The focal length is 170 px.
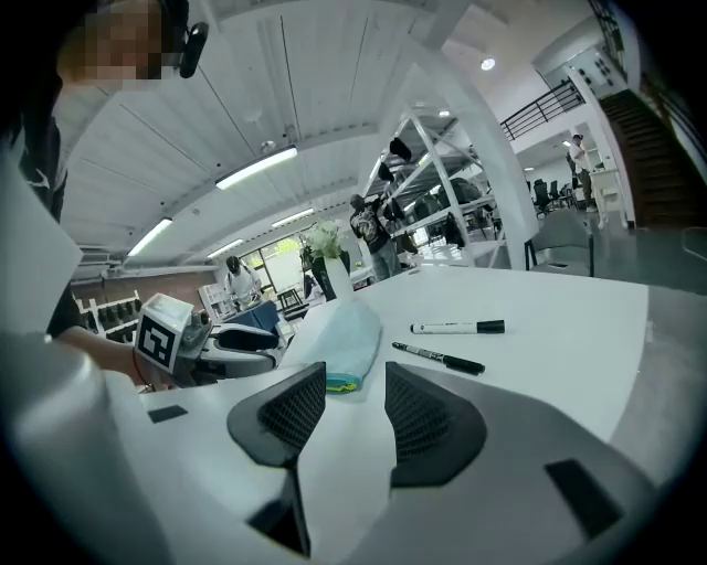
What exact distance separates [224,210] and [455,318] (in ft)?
13.585

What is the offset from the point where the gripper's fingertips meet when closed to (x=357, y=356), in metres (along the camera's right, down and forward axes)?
(0.009, 0.059, 0.129)

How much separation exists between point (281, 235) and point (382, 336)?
4603mm

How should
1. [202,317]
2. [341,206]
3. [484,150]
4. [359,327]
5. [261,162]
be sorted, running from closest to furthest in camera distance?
1. [202,317]
2. [359,327]
3. [484,150]
4. [261,162]
5. [341,206]

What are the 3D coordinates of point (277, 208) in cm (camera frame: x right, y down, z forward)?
(-192.7, -182.3, 369.1)

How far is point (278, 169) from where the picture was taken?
247.9 centimetres

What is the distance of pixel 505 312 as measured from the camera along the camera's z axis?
21.0 centimetres

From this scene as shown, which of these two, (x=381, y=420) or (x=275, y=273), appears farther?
(x=275, y=273)

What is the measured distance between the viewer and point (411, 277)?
657 millimetres

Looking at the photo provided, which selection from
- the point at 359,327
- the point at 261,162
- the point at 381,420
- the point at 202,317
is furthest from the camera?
the point at 261,162

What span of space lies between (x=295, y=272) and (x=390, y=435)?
456.2cm

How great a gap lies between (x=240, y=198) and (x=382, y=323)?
3753 millimetres

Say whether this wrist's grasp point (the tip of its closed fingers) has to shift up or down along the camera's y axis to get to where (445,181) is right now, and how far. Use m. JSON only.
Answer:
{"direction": "up", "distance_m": 0.780}

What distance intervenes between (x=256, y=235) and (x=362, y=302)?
4.606m

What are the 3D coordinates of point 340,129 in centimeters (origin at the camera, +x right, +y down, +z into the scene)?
(-23.7, -235.9, 204.3)

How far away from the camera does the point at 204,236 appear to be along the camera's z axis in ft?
10.670

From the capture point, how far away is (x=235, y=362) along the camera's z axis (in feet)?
0.560

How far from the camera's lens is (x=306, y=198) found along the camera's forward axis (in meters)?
3.813

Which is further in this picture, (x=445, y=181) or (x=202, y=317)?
(x=445, y=181)

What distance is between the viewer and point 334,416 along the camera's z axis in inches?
6.36

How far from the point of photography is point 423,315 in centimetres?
32.5

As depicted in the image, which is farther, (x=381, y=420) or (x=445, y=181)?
(x=445, y=181)

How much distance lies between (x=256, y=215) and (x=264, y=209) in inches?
10.18

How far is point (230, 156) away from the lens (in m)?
1.631

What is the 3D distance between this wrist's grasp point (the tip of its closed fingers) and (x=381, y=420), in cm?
9.9

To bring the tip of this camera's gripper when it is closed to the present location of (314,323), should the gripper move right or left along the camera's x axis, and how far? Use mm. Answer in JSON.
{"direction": "left", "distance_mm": 130}

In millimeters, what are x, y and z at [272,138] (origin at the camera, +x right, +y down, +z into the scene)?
(-1148, -1968, 1719)
